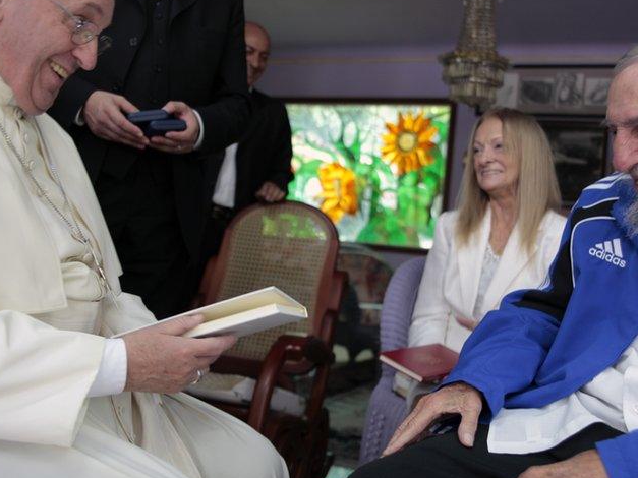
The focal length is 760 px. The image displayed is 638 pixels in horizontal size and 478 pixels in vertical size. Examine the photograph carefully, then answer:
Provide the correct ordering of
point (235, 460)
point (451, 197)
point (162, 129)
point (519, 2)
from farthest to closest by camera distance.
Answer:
point (451, 197) > point (519, 2) > point (162, 129) > point (235, 460)

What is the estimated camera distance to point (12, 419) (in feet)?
4.72

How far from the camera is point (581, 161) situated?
8610 mm

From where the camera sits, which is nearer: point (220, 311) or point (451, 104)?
point (220, 311)

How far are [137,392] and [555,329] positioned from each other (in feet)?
3.52

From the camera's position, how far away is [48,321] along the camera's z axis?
1744mm

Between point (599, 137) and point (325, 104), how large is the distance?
3.61 meters

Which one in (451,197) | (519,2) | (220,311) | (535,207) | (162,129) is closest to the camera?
(220,311)

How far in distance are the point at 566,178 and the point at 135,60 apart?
265 inches

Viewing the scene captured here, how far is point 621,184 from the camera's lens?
1971 mm

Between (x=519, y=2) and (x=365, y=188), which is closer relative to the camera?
(x=519, y=2)

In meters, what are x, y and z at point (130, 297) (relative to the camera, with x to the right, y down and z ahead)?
(-0.53, 0.17, 2.21)

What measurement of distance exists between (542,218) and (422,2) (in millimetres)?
4983

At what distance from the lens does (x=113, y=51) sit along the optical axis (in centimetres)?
288

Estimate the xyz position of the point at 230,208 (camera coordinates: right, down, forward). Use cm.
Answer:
(-53, -18, 465)

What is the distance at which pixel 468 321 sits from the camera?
9.97 feet

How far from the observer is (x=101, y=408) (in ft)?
5.91

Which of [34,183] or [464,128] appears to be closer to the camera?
[34,183]

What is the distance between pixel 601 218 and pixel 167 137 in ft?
4.88

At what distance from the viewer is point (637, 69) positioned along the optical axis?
1.71 meters

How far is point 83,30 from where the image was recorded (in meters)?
1.79

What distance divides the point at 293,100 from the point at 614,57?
4.15 m

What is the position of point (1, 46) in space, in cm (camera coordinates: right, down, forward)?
(-70, -43, 175)
